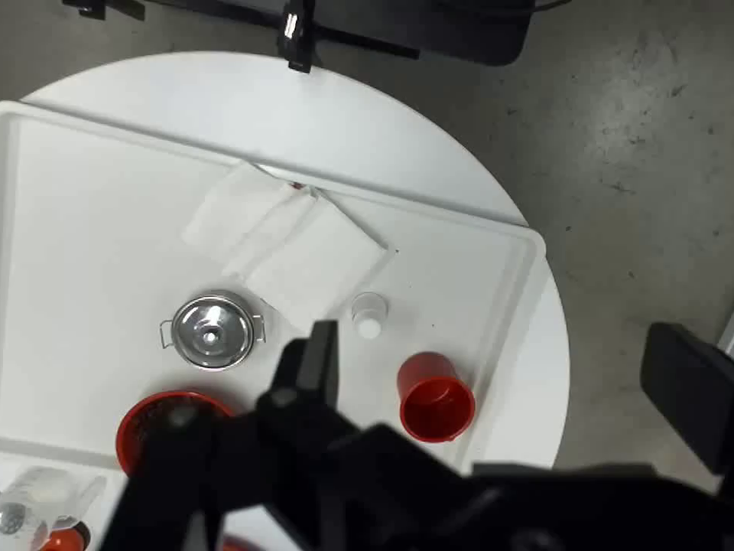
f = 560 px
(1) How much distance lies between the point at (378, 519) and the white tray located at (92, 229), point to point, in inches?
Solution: roughly 26.5in
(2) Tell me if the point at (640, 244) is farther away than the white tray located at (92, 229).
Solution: yes
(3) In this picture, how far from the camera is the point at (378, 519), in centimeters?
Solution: roughly 9.0cm
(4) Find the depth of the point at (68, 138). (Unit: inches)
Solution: roughly 25.2in
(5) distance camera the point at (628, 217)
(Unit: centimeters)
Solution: roughly 150.0cm
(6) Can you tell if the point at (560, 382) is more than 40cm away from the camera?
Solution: yes
